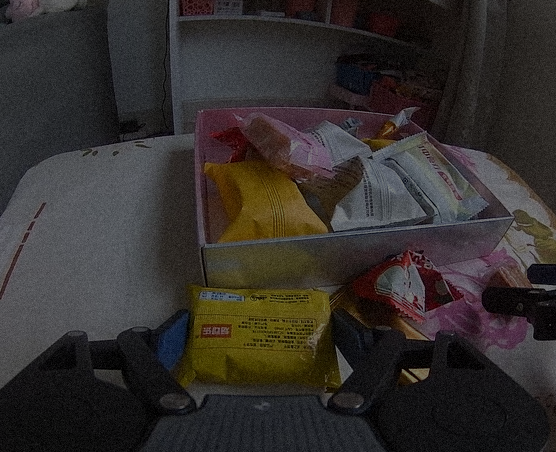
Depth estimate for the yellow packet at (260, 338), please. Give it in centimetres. Around 12.6 cm.
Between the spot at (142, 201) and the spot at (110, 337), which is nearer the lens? Going with the spot at (110, 337).
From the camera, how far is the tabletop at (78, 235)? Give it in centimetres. Close to 19.1 cm.
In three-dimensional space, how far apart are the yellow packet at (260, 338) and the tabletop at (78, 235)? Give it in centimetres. Close to 16.7 cm.
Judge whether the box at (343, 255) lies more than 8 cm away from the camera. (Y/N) Y.
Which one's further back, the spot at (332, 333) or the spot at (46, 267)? The spot at (46, 267) is farther.
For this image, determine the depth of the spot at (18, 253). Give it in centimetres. It's about 16.8 cm away.
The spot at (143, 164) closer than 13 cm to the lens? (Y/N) N.
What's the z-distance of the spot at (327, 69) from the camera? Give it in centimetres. Close to 111.9 cm.
